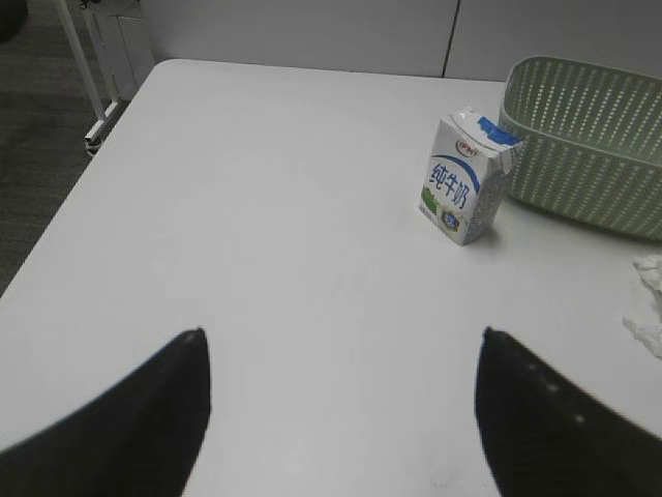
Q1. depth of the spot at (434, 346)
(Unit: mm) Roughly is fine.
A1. The spot at (434, 346) is at a depth of 404mm.

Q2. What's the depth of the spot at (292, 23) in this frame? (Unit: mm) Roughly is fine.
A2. The estimated depth of the spot at (292, 23) from the camera is 675mm.

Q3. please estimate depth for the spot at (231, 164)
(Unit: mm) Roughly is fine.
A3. The camera's distance to the spot at (231, 164) comes out to 556mm.

